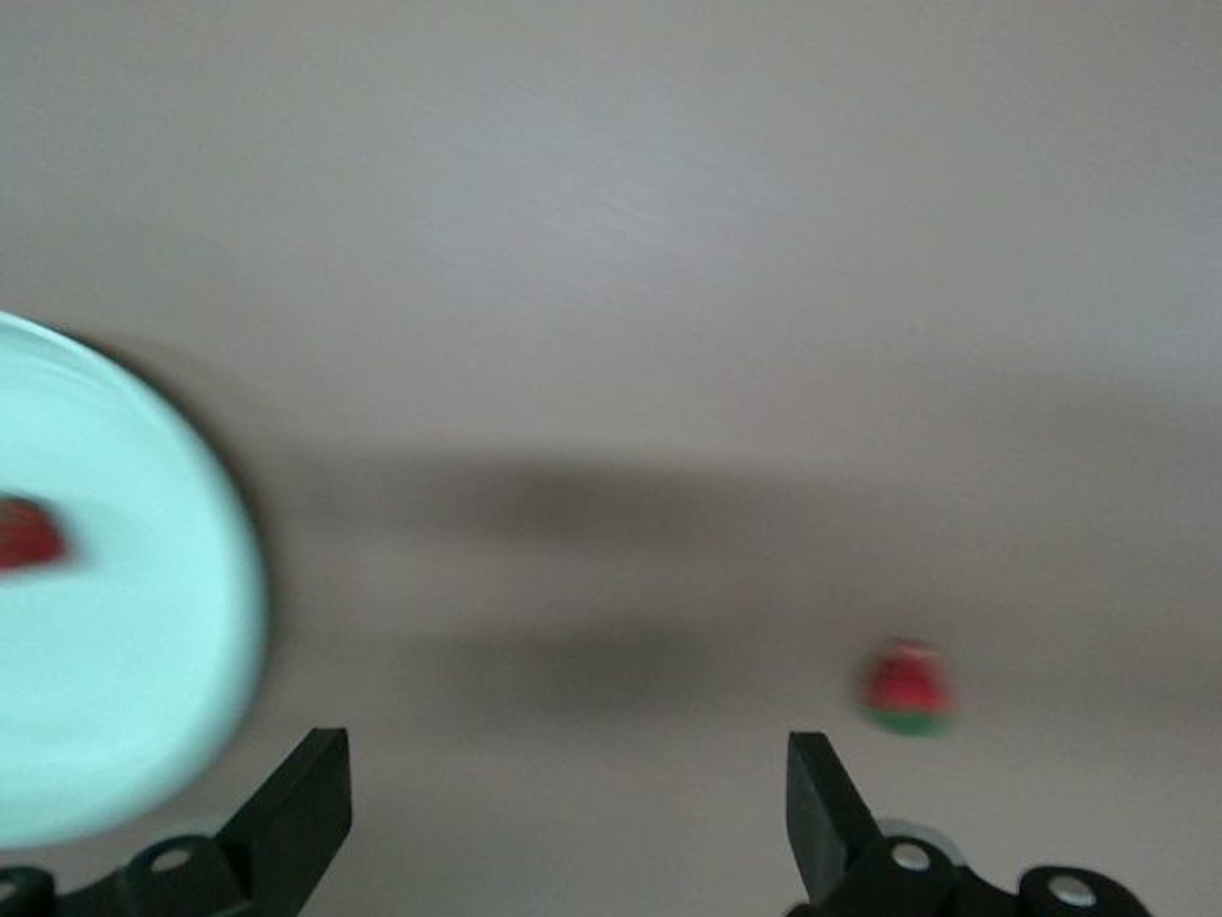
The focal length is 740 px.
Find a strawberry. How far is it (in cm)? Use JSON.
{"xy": [31, 539], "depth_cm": 26.6}
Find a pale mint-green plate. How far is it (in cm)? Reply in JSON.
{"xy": [128, 639], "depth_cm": 28.5}
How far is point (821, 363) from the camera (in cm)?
28.3
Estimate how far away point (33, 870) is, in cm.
10.1
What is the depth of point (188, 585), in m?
0.281
